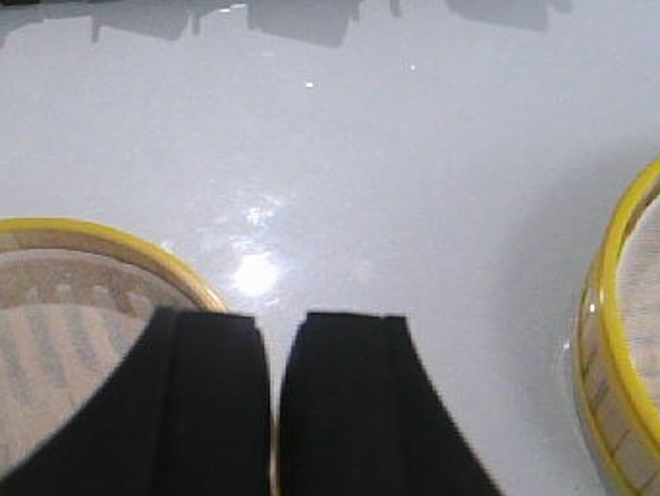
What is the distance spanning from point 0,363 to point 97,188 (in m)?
0.12

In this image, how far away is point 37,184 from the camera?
0.51 m

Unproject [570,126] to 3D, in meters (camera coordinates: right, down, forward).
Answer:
(0.131, -0.067, 0.521)

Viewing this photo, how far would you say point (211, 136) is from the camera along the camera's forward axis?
0.53 m

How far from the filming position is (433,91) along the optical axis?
53.6 cm

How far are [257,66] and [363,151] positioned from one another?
88 millimetres

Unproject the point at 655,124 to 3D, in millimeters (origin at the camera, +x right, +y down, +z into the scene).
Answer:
(175, -67, 519)

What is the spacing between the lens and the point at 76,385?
1.400ft

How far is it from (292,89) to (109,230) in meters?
0.16

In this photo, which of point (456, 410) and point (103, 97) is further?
point (103, 97)

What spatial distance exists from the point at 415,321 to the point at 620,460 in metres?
0.11

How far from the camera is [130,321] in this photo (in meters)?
0.44

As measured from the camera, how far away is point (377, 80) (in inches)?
21.33

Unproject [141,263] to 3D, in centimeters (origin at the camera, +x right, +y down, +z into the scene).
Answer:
(-8.6, 0.7, 42.8)

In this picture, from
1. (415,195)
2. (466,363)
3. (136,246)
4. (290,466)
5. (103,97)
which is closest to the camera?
(290,466)

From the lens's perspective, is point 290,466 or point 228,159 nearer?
point 290,466

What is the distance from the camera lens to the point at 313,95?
21.18 inches

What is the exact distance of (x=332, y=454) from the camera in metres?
0.09

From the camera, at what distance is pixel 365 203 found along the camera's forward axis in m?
0.50

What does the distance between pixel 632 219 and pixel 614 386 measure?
0.256 ft

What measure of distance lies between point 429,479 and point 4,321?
392mm

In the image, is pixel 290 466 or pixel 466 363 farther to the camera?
pixel 466 363

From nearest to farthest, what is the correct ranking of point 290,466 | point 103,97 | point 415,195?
point 290,466 → point 415,195 → point 103,97
